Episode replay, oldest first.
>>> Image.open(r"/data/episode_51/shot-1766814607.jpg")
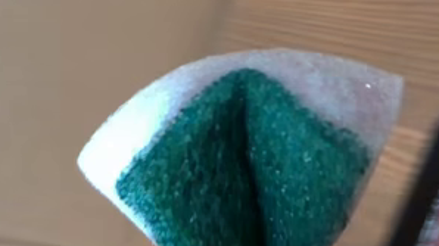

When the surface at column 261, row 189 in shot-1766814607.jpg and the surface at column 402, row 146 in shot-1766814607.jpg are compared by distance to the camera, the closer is the surface at column 261, row 189 in shot-1766814607.jpg.
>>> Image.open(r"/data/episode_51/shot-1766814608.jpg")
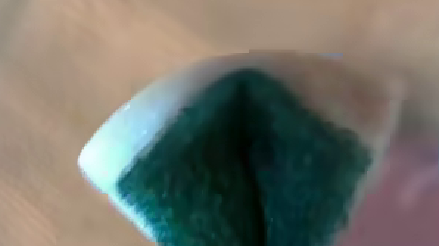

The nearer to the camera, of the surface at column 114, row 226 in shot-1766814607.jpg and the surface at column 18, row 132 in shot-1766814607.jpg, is the surface at column 18, row 132 in shot-1766814607.jpg.
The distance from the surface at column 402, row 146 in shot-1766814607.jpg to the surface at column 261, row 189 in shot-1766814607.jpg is 295 mm.
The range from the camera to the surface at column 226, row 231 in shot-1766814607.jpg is 70 mm.
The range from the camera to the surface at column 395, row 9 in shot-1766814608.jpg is 285 mm.
